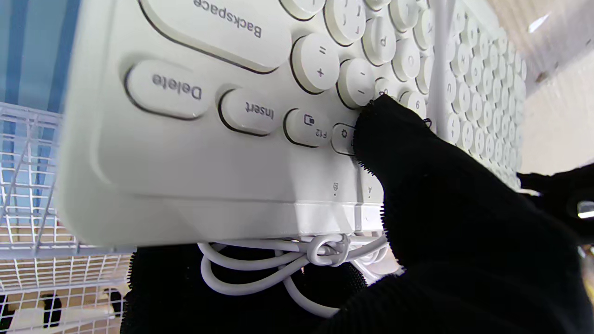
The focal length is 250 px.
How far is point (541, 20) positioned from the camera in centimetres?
20.1

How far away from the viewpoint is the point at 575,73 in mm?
269

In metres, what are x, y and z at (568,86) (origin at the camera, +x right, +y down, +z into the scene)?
(0.325, -0.095, 0.288)

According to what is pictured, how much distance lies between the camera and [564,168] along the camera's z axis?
55.7 centimetres

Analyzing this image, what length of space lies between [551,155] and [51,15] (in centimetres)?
70.0

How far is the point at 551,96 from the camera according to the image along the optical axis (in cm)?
29.7

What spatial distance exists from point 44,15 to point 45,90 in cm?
4.4

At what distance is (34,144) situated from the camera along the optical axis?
159mm

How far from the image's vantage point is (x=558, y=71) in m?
0.261

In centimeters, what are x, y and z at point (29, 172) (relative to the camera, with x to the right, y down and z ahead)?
(-18.1, 0.3, 17.4)

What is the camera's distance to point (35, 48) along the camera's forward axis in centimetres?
12.0

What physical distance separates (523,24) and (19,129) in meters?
0.366

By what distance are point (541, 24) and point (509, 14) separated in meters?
0.048

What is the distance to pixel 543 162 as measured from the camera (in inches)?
19.00

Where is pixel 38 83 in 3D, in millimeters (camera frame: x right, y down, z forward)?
(-134, -45, 133)

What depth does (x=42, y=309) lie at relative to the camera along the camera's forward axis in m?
0.357
